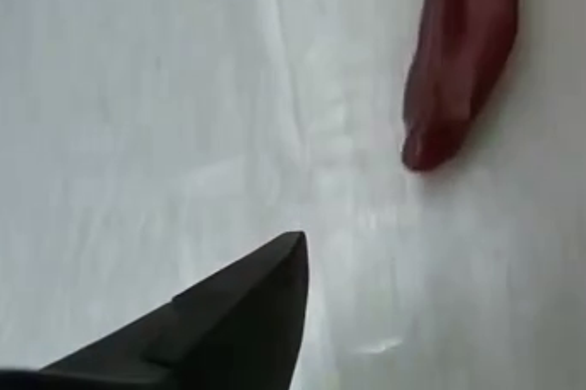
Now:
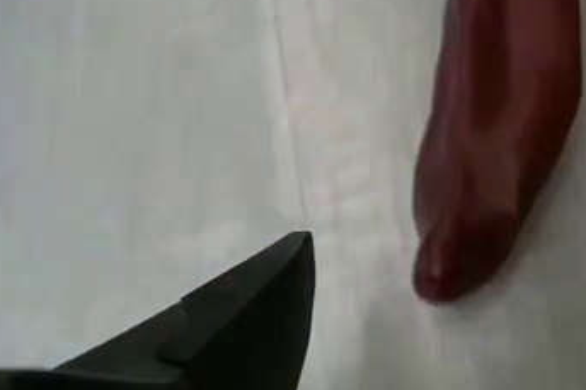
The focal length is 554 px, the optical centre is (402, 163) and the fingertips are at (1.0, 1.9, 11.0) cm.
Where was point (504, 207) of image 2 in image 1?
[462, 113]
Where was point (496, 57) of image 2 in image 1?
[459, 10]
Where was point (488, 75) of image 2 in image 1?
[453, 23]
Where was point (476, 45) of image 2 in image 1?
[445, 0]
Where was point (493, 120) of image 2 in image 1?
[455, 54]
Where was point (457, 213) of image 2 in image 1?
[431, 118]
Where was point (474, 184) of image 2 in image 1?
[441, 97]
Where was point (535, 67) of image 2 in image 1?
[485, 18]
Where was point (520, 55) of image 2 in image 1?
[475, 10]
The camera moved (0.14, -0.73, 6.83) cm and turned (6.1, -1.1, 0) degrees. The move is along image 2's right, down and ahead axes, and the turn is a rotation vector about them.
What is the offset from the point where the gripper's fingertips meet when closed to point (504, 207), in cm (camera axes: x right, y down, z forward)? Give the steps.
Same point in image 1: (462, 113)
Lens distortion: small
Corrected for the turn = (462, 113) rotated by (-6.1, 1.1, 0) degrees = (473, 172)
Shift in y = 172 - 207 = -35 px
Pixels from centre = 172 - 163 = 9 px
Depth = (focal length * move down - pixels from centre * move ahead) / shift = (554 * (-0.73) - 9 * 6.83) / (-35) = (-404.42 - 61.47) / (-35) = -465.89 / (-35) = 13.3 cm
Right of the camera = (x - centre x) * depth / focal length = (504 - 402) * 13.3 / 554 = 2.4 cm
Down from the camera = (y - centre y) * depth / focal length = (207 - 163) * 13.3 / 554 = 1.1 cm
Offset = (right, down, depth) - fingertips = (2.4, 1.1, 13.3) - (1.0, 1.9, 11.0) = (1.4, -0.8, 2.3) cm
Between the fingers? no
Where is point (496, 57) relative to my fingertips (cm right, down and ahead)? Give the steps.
Same point in image 1: (459, 10)
Lens distortion: small
Corrected for the turn = (459, 10) rotated by (-6.1, 1.1, 0) degrees = (468, 72)
Shift in x = 468 - 496 = -28 px
Pixels from centre = 468 - 402 = 66 px
Depth = (focal length * move right - pixels from centre * move ahead) / shift = (554 * 0.14 - 66 * 6.83) / (-28) = (77.56 - 450.78) / (-28) = -373.22 / (-28) = 13.3 cm
Right of the camera = (x - centre x) * depth / focal length = (496 - 402) * 13.3 / 554 = 2.3 cm
Down from the camera = (y - centre y) * depth / focal length = (57 - 163) * 13.3 / 554 = -2.5 cm
Offset = (right, down, depth) - fingertips = (2.3, -2.5, 13.3) - (1.0, 1.9, 11.0) = (1.3, -4.4, 2.3) cm
Between the fingers? no
